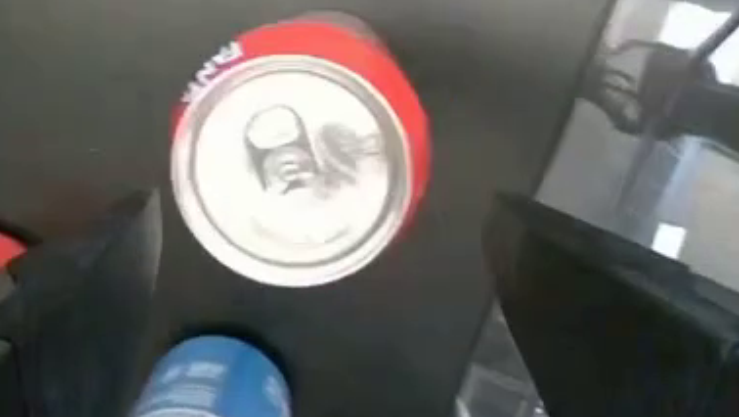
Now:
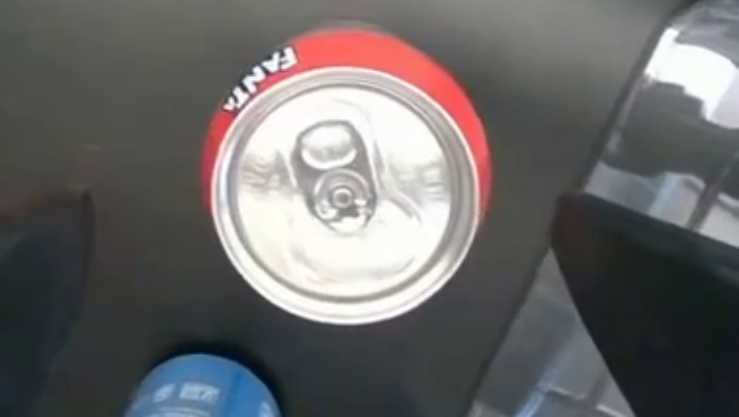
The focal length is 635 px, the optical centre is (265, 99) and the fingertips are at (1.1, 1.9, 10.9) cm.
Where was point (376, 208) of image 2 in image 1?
[320, 179]
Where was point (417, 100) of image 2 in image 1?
[351, 81]
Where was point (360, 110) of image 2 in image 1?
[299, 94]
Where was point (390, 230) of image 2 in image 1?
[334, 197]
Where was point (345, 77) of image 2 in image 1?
[285, 64]
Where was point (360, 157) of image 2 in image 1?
[301, 136]
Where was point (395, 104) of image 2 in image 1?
[333, 86]
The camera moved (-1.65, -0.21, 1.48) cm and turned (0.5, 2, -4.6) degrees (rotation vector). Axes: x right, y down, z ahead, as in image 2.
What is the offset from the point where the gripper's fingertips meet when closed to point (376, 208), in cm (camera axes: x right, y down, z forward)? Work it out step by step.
Same point in image 1: (320, 179)
Lens distortion: small
Without the rotation = (320, 179) rotated by (-0.5, -2, 4.6) degrees = (291, 188)
Parallax in x = 291 − 376 = -85 px
Pixels from centre = 291 − 265 = 26 px
Depth = (focal length × move right − pixels from centre × move ahead) ÷ parallax = (635 × (-1.65) − 26 × 1.48) ÷ (-85) = (-1047.75 − 38.48) ÷ (-85) = -1086.23 ÷ (-85) = 12.8 cm
Right of the camera = (x − centre x) × depth ÷ focal length = (376 − 265) × 12.8 ÷ 635 = 2.2 cm
Down from the camera = (y − centre y) × depth ÷ focal length = (208 − 99) × 12.8 ÷ 635 = 2.2 cm
From the fingertips = (right, down, depth) − fingertips = (2.2, 2.2, 12.8) − (1.1, 1.9, 10.9) = (1.1, 0.3, 1.9) cm
Between the fingers? no
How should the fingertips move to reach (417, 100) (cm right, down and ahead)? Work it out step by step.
Same point in image 1: (351, 81)
Lens distortion: small
Without the rotation = (351, 81) rotated by (-0.5, -2, 4.6) degrees = (329, 93)
Parallax in x = 329 − 417 = -88 px
Pixels from centre = 329 − 265 = 64 px
Depth = (focal length × move right − pixels from centre × move ahead) ÷ parallax = (635 × (-1.65) − 64 × 1.48) ÷ (-88) = (-1047.75 − 94.72) ÷ (-88) = -1142.47 ÷ (-88) = 13.0 cm
Right of the camera = (x − centre x) × depth ÷ focal length = (417 − 265) × 13.0 ÷ 635 = 3.1 cm
Down from the camera = (y − centre y) × depth ÷ focal length = (100 − 99) × 13.0 ÷ 635 = 0.0 cm
From the fingertips = (right, down, depth) − fingertips = (3.1, 0.0, 13.0) − (1.1, 1.9, 10.9) = (2.0, -1.9, 2.1) cm
Between the fingers? no
